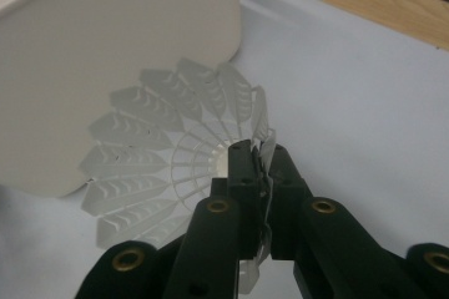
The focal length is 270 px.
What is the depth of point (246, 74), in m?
0.27
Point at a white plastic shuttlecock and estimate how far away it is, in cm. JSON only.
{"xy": [192, 110], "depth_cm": 16.0}
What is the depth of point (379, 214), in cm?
19.9
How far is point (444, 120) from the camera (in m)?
0.23
